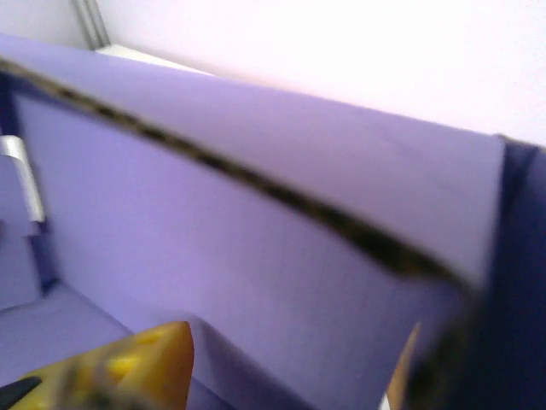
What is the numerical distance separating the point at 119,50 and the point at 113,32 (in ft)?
0.253

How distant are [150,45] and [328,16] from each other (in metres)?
0.392

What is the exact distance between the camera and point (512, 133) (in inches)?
14.31

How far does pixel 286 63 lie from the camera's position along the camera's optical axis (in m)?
0.482

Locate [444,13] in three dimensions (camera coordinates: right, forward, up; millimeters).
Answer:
(170, 332, 192)

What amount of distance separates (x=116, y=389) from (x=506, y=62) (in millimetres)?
409

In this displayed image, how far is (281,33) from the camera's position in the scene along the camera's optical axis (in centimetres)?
45.6

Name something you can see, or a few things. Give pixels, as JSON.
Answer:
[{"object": "raised purple wall", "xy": [257, 248]}]

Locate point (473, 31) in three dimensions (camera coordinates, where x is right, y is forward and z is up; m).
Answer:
(0.196, 0.326, 0.171)

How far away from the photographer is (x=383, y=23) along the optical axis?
371 millimetres

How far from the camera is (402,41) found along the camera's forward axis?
0.371 meters

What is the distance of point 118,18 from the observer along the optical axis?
0.643 metres

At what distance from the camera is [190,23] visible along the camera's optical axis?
1.781 ft

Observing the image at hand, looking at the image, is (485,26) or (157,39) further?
(157,39)

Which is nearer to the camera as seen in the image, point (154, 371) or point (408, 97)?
point (154, 371)

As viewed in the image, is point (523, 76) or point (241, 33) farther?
point (241, 33)

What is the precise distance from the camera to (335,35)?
0.412 metres

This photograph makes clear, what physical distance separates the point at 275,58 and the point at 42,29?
41.8 cm
